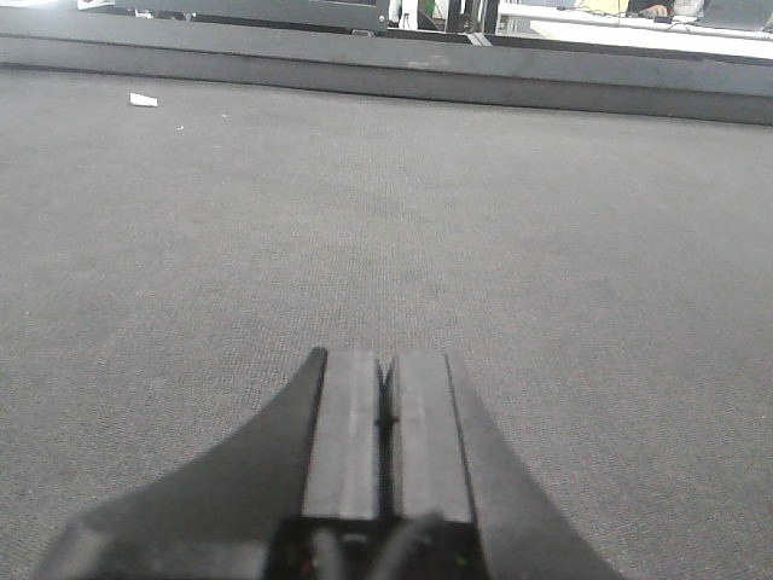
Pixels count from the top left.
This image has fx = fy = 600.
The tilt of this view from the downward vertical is 60 deg.
